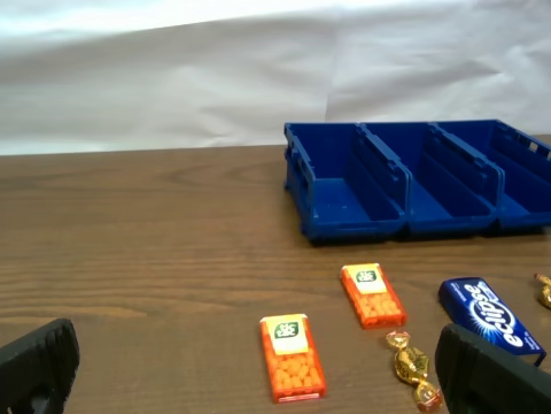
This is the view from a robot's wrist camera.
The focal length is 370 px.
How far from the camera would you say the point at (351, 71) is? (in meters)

~0.579 m

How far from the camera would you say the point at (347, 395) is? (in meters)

~0.262 m

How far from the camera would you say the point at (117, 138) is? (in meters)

~0.580 m

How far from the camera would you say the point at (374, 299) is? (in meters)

~0.327 m

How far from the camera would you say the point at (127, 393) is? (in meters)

~0.251 m

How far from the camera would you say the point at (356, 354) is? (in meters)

~0.292 m

